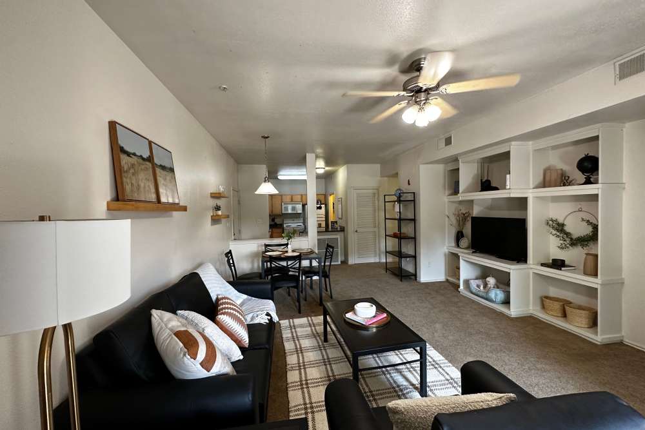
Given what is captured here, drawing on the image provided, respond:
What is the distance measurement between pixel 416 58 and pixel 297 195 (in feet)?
25.0

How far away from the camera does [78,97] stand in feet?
4.64

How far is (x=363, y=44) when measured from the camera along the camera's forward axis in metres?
1.93

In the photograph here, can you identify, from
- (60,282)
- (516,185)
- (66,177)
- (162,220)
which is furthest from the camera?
(516,185)

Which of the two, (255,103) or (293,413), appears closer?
(293,413)

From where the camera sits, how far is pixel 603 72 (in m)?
2.29

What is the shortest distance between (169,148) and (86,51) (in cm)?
114

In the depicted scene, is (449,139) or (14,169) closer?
(14,169)

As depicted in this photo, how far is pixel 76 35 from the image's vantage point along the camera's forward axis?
1.41 metres

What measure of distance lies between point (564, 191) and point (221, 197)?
439 centimetres

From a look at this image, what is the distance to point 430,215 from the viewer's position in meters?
5.28

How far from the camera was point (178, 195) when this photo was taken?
105 inches

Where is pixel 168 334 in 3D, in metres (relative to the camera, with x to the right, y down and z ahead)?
(-0.76, 0.59, 1.38)

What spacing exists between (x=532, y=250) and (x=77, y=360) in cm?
442

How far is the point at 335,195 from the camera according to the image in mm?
8578

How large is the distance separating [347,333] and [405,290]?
2960 millimetres

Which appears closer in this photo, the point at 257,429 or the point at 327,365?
the point at 257,429

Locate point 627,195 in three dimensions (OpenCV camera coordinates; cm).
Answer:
(311, -20, 285)

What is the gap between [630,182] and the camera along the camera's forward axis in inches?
111

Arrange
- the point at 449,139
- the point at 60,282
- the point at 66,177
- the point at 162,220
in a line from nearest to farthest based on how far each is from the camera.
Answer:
the point at 60,282, the point at 66,177, the point at 162,220, the point at 449,139

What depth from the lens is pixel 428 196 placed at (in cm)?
527

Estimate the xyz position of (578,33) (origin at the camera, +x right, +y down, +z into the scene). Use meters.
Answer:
(1.71, -1.21, 1.87)

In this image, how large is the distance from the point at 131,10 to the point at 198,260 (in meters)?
2.57
